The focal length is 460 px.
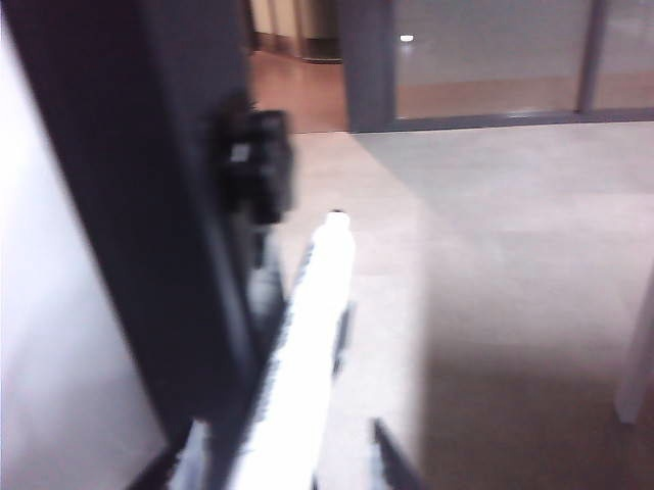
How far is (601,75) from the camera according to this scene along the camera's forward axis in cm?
239.5

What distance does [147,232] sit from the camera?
88mm

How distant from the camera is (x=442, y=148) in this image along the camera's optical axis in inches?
99.83

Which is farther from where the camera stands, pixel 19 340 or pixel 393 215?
pixel 393 215

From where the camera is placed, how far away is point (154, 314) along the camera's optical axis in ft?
0.32

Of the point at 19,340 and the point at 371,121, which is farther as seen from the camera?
the point at 371,121

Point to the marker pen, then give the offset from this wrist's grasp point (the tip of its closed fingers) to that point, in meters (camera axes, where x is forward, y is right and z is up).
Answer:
[316,307], offset (0.029, 0.004, 0.020)

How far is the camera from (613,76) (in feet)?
7.87

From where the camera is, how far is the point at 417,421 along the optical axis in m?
1.10

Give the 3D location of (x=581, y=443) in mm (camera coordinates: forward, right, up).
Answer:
(1009, 539, -433)

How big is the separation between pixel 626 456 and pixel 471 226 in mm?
987

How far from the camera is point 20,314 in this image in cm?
12.7

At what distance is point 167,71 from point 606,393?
129.7 centimetres

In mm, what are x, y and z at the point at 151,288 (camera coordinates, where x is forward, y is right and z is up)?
(95, -37, -9)

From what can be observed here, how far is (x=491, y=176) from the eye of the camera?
2176 millimetres

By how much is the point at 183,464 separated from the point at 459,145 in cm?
263.3

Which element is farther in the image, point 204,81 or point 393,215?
point 393,215

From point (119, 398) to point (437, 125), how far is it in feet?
8.69
